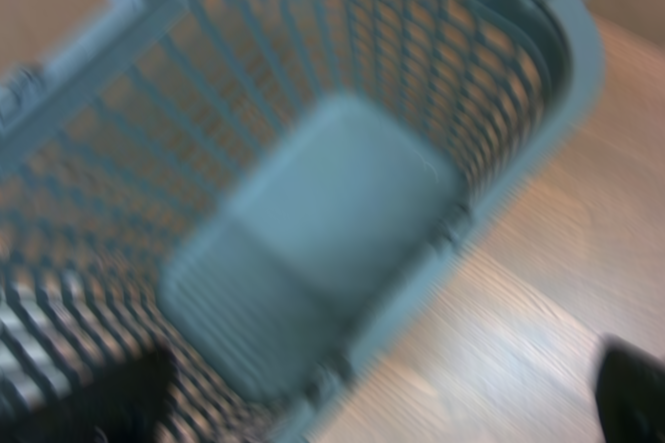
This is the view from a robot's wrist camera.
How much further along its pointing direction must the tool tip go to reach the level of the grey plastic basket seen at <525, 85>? Around 8.8 inches forward.
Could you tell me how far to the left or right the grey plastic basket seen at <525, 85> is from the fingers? 4.1 inches right.
